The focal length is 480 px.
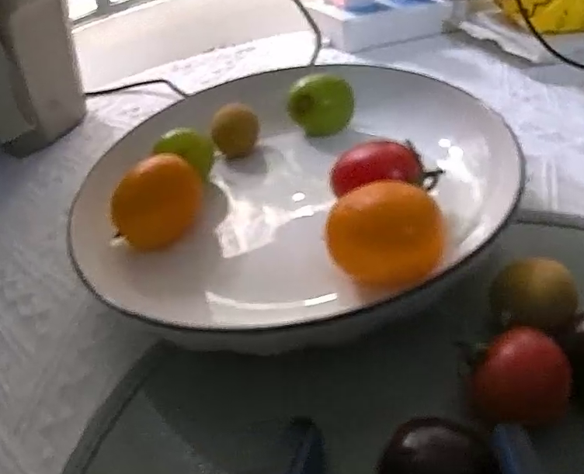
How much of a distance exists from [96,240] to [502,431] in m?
0.152

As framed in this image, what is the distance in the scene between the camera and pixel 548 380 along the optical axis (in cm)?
10.3

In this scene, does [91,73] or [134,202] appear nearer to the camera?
[134,202]

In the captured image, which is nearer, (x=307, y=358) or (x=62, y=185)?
(x=307, y=358)

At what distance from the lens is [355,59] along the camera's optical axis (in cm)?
32.3

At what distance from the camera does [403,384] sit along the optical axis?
13.4 cm

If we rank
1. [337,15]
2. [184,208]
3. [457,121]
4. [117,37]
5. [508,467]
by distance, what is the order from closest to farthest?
[508,467], [184,208], [457,121], [337,15], [117,37]

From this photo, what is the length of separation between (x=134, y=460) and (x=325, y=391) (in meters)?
0.064

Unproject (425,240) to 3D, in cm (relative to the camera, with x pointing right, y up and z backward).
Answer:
(3.9, -0.1, -13.5)

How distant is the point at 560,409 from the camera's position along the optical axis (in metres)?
0.104

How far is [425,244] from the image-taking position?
0.443ft

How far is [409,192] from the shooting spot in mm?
140

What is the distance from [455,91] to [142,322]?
0.167 metres

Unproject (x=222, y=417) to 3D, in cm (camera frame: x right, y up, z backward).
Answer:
(-2.3, -5.3, -13.5)

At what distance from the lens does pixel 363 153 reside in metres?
0.167

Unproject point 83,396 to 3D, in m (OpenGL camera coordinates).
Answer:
(-0.076, -0.051, -0.150)

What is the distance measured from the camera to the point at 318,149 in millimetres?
226

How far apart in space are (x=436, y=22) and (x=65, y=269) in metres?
0.314

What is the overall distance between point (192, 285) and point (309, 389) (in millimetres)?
60

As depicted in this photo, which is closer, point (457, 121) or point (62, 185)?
point (457, 121)

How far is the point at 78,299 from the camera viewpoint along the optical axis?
185mm

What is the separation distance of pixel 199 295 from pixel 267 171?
75 millimetres

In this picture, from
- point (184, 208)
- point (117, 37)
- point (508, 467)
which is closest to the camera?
point (508, 467)
